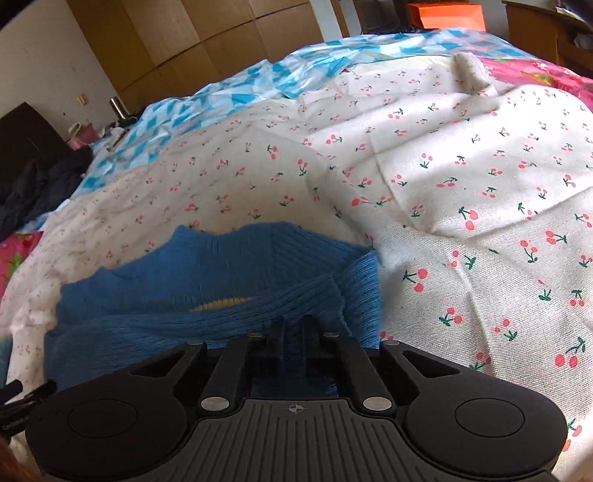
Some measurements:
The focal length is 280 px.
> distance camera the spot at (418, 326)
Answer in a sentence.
The z-distance from the camera to the spot at (418, 326) is 128 mm.
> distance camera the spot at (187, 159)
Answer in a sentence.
The z-distance from the camera to the spot at (187, 159) is 345 mm.
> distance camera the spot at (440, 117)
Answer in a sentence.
The z-distance from the camera to the spot at (440, 117) is 240 mm.
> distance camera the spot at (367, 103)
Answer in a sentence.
The z-distance from the camera to the spot at (367, 103) is 298 mm.
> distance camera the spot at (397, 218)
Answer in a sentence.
The z-distance from the camera to the spot at (397, 218) is 178 mm.
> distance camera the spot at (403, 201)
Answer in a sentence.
The z-distance from the camera to the spot at (403, 201) is 188 mm.
